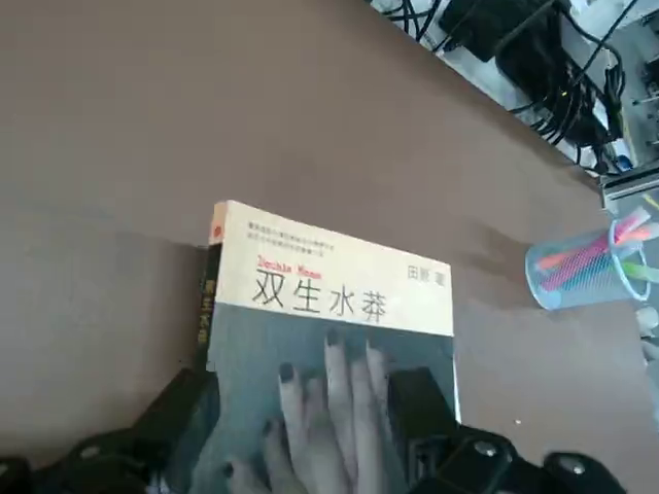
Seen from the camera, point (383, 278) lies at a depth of 246mm.
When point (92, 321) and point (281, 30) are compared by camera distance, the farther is point (281, 30).
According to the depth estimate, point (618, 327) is 605mm from the camera.
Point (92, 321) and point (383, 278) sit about 161mm from each other.
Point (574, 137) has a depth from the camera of 641mm.
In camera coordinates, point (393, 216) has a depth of 356mm.
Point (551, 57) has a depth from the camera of 568mm.
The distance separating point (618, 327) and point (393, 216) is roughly 480mm.
